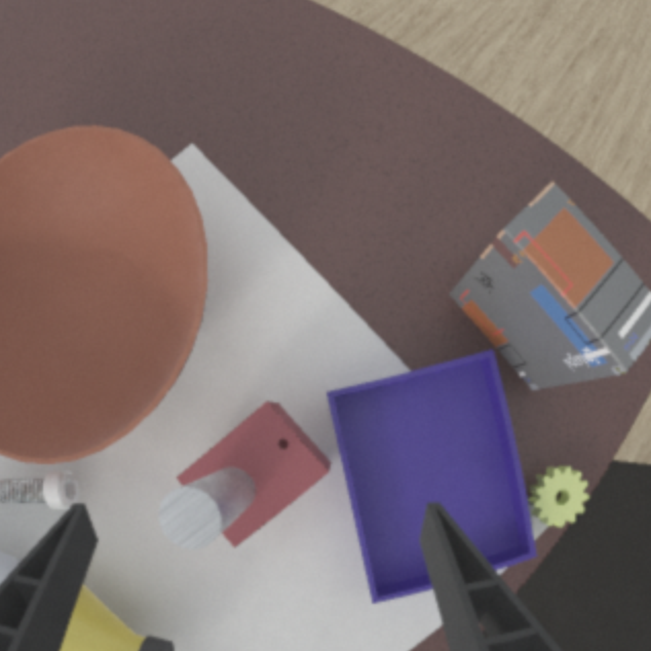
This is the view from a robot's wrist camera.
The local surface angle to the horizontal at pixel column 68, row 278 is 0°.
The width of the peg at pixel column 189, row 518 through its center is 2 centimeters.
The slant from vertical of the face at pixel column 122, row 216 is 51°.
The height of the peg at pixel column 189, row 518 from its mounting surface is 7 centimeters.
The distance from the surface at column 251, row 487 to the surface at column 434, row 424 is 11 centimeters.
